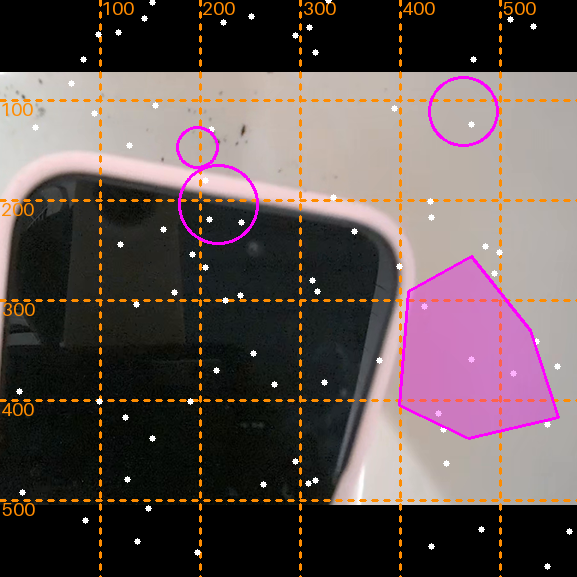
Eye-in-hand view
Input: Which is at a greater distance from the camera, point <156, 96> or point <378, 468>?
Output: As for point <156, 96> and point <378, 468>, the farther away is point <378, 468>.
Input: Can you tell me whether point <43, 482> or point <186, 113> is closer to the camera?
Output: Out of point <43, 482> and point <186, 113>, closest to the camera is point <43, 482>.
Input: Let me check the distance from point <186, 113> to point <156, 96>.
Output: Going straight from point <186, 113> to point <156, 96> covers 0.009 m.
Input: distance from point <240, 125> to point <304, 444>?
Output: The distance from point <240, 125> to point <304, 444> is 0.078 m.
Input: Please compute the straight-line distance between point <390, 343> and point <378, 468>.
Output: Point <390, 343> and point <378, 468> are 0.085 m apart.
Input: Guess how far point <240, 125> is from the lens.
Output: Seen from the camera, point <240, 125> lies at a depth of 0.120 m.
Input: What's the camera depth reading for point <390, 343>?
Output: The estimated depth of point <390, 343> from the camera is 0.090 m.
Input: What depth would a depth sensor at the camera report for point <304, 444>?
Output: Relative to the camera, point <304, 444> sits at a depth of 0.087 m.
